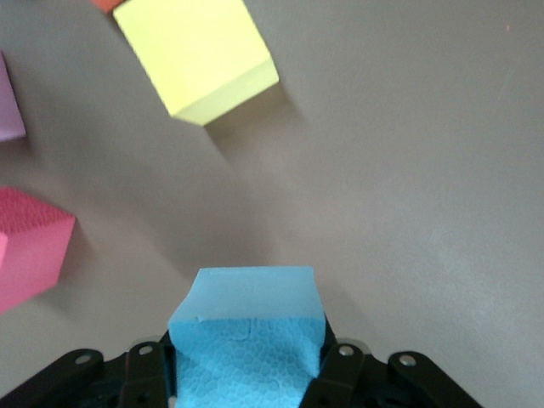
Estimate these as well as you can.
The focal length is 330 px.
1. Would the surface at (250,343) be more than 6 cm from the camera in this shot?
yep
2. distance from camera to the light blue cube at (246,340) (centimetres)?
11.5 cm
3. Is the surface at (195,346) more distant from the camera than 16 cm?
nope
